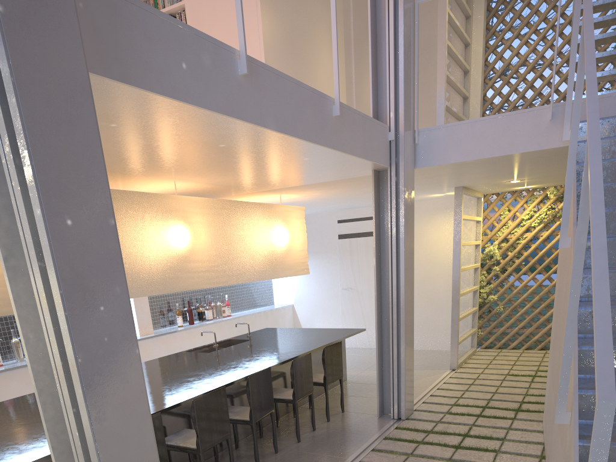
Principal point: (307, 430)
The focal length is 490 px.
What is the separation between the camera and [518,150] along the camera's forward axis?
2.16 metres

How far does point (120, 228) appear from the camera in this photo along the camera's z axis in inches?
78.1

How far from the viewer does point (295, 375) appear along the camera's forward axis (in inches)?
92.0

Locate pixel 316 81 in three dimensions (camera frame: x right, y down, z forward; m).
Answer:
(0.05, -2.09, 2.97)

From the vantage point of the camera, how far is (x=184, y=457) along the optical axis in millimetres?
2184

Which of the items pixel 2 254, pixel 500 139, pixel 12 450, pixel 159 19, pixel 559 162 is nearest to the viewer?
pixel 2 254

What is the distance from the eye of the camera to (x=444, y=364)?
152 inches

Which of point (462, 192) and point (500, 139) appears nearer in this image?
point (500, 139)

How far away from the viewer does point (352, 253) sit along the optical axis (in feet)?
14.7

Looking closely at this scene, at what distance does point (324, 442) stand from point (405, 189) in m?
1.24

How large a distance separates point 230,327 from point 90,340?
3.29 metres

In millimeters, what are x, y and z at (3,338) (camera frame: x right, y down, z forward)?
(-1691, -505, 2748)

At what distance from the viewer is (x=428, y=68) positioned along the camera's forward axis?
12.3ft

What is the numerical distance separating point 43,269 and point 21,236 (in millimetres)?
65

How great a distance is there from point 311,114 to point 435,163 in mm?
927

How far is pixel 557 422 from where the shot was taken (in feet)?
4.03

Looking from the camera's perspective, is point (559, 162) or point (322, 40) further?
point (322, 40)

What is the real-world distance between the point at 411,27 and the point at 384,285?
1082 mm

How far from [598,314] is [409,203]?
6.13 ft

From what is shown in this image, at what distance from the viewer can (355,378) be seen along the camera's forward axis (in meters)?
3.62

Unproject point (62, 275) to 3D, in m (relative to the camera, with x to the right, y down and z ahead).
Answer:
(-0.43, -0.27, 0.87)

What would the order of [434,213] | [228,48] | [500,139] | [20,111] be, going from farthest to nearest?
[434,213], [500,139], [228,48], [20,111]

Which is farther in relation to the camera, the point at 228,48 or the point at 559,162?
the point at 559,162
